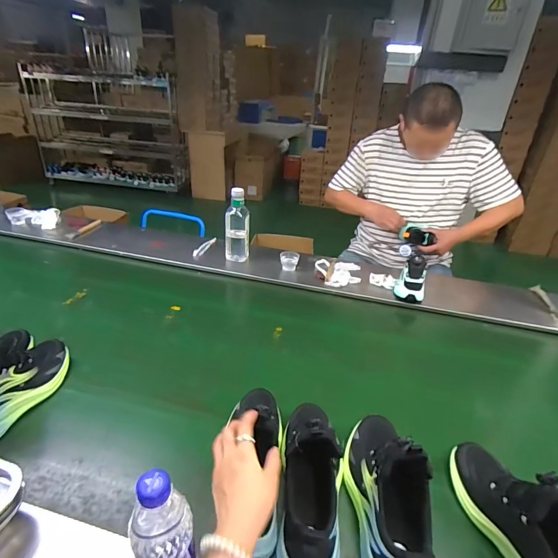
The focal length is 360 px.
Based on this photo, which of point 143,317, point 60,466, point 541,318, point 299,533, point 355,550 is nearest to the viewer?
point 299,533

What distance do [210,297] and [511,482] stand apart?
2.759 feet

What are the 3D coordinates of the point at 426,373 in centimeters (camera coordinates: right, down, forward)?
(36.6, 23.4, 89.8)

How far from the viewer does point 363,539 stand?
0.516m

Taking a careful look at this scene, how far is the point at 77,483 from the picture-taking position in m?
0.575

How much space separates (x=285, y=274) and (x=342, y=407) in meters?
0.527

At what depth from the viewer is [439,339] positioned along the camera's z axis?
1.092 m

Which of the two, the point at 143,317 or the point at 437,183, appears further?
the point at 437,183

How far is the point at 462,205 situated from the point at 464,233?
0.136m

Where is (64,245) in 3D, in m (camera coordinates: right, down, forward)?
(-0.750, -0.117, 1.266)

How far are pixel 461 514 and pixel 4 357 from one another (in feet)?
2.671

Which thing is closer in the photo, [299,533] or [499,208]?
[299,533]

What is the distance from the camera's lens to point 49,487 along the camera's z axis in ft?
1.862

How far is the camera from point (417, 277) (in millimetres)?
1099

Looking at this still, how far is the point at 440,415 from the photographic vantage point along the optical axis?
80.6cm

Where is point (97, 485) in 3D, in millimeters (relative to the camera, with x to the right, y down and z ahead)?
(-290, 329, 577)

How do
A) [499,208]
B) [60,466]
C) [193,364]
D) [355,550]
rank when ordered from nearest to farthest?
[355,550] < [60,466] < [193,364] < [499,208]

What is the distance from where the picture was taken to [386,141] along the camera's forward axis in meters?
1.400

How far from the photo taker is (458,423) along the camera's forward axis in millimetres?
788

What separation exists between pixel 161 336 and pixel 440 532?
70.4 centimetres

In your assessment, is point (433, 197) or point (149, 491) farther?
point (433, 197)

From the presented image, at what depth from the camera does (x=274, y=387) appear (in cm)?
81.7

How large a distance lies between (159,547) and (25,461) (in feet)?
1.232
